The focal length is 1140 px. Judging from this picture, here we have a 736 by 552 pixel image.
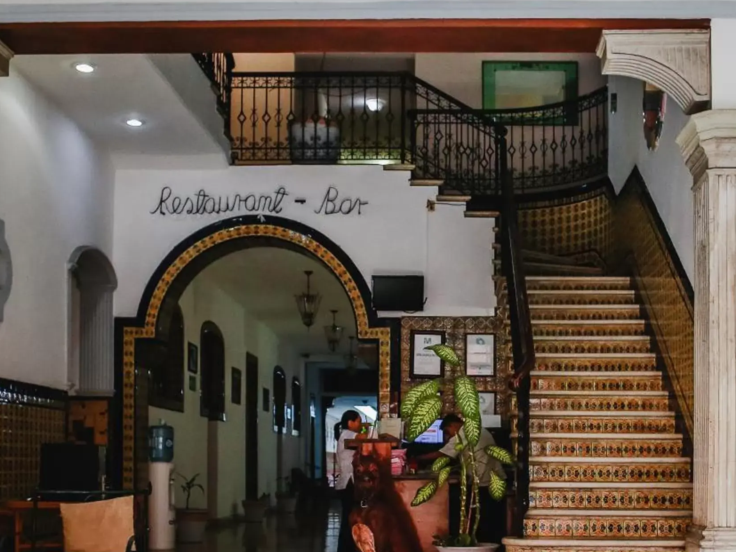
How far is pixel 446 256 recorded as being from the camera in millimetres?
11985

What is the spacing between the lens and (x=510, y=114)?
15025mm

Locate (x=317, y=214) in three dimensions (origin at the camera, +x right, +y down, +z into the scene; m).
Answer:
(-0.52, -0.65, 12.09)

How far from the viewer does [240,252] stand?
46.8 ft

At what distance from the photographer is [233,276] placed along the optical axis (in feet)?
52.8

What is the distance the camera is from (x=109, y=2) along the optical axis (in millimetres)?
7358

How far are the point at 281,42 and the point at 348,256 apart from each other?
4.53 metres

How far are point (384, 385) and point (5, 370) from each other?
384cm

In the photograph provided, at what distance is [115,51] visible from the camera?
310 inches

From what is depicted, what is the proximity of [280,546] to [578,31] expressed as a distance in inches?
305

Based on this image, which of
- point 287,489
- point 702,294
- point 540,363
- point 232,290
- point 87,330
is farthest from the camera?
point 287,489

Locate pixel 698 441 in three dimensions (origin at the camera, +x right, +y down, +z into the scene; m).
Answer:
(2.06, 1.03, 6.97)

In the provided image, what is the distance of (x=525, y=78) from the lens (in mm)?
15698

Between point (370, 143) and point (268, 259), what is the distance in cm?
204

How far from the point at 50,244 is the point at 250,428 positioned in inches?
387

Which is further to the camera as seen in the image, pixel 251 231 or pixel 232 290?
pixel 232 290

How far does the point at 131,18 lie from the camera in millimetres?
7375

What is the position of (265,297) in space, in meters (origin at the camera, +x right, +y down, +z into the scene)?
(-1.58, 0.33, 17.98)

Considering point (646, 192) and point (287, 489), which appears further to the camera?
point (287, 489)

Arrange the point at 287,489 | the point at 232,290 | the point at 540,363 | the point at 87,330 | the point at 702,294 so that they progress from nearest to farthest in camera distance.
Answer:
the point at 702,294 → the point at 540,363 → the point at 87,330 → the point at 232,290 → the point at 287,489

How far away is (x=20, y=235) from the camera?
32.4 feet

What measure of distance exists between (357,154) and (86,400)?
412cm
